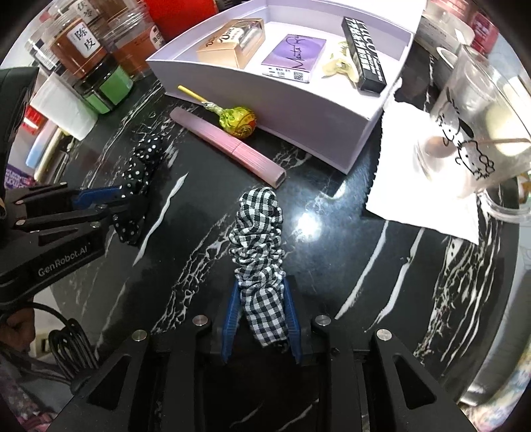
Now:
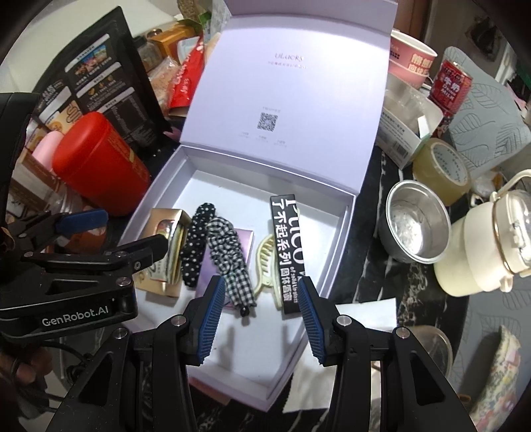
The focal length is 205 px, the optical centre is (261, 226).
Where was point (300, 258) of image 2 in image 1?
[373, 49]
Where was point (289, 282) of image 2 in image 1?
[366, 58]
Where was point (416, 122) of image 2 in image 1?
[454, 32]
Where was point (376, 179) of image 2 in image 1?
[426, 61]
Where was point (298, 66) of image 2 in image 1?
out of view
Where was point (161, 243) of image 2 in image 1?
moved
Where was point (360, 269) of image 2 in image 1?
[423, 95]
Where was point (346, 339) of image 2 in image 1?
on the gripper
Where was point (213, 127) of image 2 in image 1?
out of view
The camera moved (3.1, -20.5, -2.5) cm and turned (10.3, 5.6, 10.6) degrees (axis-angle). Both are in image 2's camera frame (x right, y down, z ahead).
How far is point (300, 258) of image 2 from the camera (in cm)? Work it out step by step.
Match in image 1: (373, 49)
Lens distortion: too large to triangulate
Depth ≈ 19.3 cm
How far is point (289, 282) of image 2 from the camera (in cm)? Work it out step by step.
Match in image 1: (366, 58)
Lens distortion: too large to triangulate
Depth ≈ 18.9 cm
